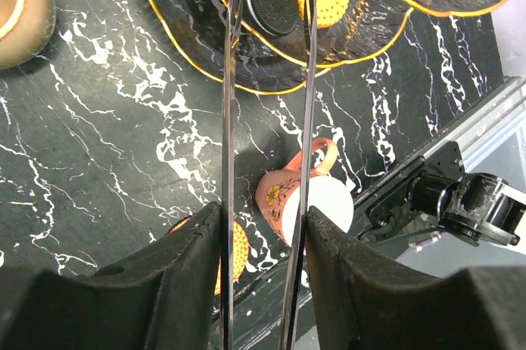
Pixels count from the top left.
* **the tan mug near (278,187) ahead of fingertips along the tool axis:** 118 mm
* **the tan mug near (278,187) left/right of gripper:** right
